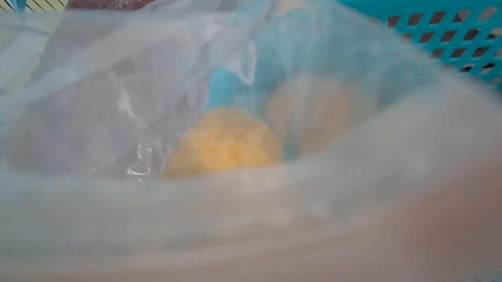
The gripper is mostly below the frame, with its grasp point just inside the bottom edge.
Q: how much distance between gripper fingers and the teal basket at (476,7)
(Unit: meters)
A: About 0.173 meters straight-line.
